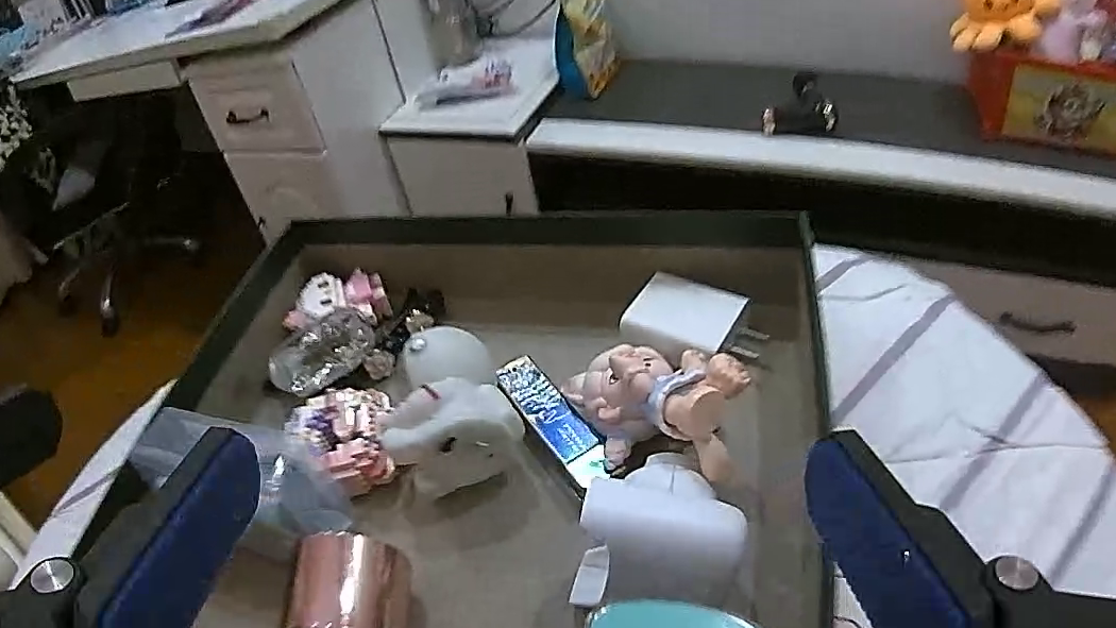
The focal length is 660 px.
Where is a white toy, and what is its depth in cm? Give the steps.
Pixel: (454, 426)
Opposite edges: (410, 467), (504, 396)
Size in pixels = √((504 − 410)² + (467 − 396)²) = 118 px
True size ≈ 4.6 cm
Depth = focal length × true size / size in pixels = 660 × 4.6 / 118 = 25.7 cm
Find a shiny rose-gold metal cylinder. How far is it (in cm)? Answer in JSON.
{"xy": [348, 599], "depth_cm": 19.1}
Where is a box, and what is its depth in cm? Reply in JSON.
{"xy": [1080, 105], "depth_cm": 76.9}
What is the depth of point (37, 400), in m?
0.118
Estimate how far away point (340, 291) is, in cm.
34.6
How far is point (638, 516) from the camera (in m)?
0.190
